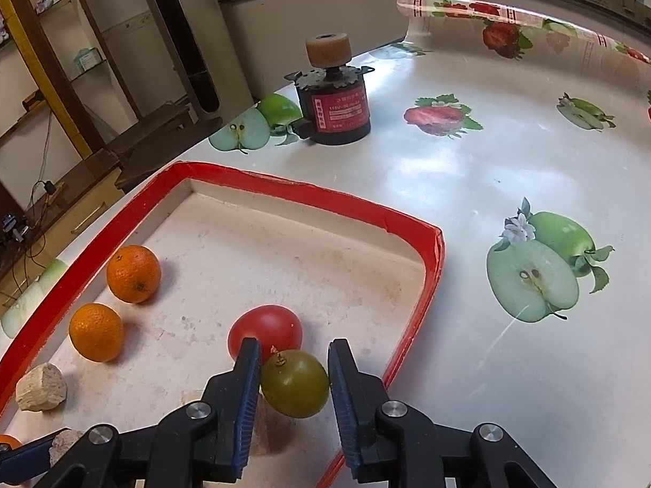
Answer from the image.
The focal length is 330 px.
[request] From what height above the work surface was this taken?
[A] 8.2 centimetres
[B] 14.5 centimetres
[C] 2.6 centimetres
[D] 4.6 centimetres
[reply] B
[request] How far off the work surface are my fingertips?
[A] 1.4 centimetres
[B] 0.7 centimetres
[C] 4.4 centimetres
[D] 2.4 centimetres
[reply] D
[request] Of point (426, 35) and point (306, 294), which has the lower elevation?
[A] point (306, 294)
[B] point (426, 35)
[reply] A
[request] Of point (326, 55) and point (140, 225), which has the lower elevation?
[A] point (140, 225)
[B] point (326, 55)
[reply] A
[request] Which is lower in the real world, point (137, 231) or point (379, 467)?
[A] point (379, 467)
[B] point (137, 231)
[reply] B
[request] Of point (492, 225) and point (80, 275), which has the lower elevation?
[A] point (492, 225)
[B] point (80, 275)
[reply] A
